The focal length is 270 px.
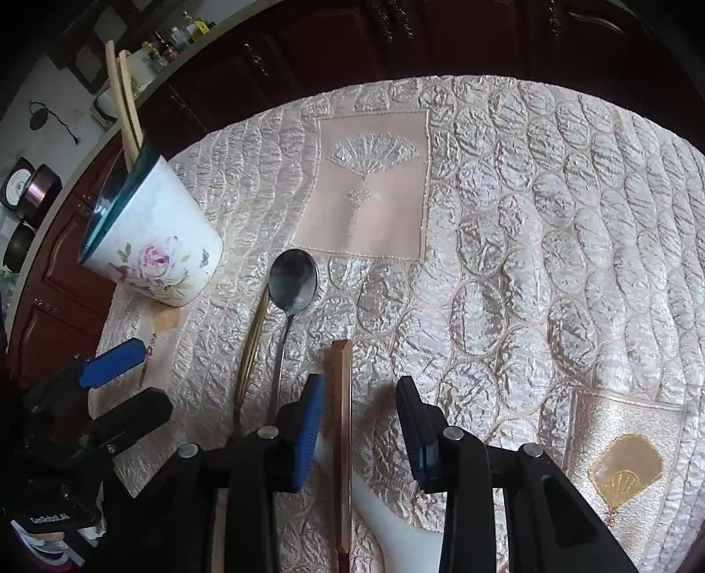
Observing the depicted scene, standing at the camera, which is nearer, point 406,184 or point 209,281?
point 406,184

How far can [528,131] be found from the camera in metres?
0.136

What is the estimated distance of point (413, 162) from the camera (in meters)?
0.177

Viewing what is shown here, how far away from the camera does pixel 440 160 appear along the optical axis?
169mm

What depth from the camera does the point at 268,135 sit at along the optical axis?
0.226 metres

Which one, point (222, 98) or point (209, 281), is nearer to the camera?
point (209, 281)

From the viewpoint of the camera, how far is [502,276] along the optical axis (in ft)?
0.447

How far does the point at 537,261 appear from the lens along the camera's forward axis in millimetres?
132

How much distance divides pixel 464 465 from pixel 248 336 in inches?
6.17

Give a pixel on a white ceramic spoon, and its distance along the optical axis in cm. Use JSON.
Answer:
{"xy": [388, 520], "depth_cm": 10.4}

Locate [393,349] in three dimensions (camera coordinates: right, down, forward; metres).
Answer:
(0.019, 0.020, 0.141)

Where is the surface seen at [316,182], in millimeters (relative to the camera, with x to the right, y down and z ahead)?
(-35, -109, 210)

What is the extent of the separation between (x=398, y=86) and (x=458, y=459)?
0.254 metres

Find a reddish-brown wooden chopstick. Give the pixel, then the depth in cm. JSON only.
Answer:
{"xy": [342, 419], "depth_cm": 12.9}

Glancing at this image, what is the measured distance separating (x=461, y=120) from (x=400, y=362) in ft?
0.589

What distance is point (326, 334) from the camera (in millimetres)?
157

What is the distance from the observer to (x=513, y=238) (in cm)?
14.1

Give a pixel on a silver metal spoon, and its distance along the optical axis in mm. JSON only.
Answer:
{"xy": [291, 282], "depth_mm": 168}

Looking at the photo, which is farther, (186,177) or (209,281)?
(186,177)

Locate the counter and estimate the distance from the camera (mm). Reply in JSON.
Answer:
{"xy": [551, 221], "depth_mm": 135}

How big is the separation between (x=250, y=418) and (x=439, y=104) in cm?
26.3
